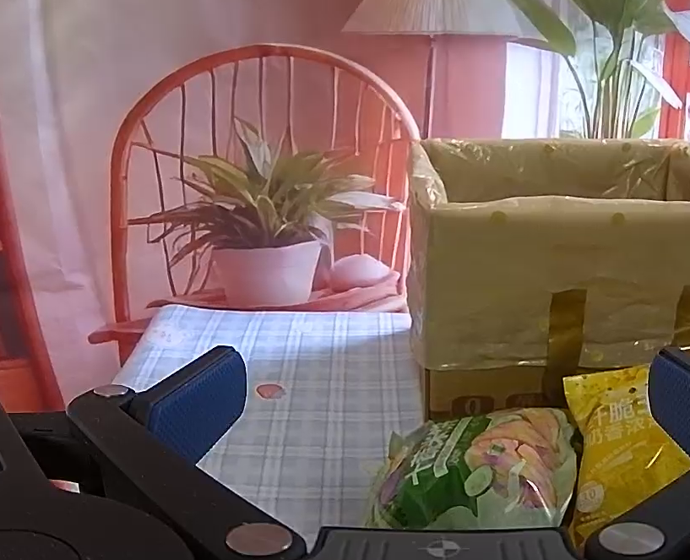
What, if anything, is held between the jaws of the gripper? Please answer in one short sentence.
The gripper's jaws are open and do not appear to be holding anything.
camera to the green packet seen at [486, 470] distance pls
~14.8 inches
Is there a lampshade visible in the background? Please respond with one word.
Yes
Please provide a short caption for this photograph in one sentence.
A robotic gripper faces a checked tablecloth bearing snack packets and a lined cardboard box.
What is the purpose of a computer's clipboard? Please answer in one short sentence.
It temporarily stores copied or cut data so that it can be pasted elsewhere.
Give me the direct distance from the spot at pixel [464, 123] to the green packet seen at [486, 470].
~21.2 inches
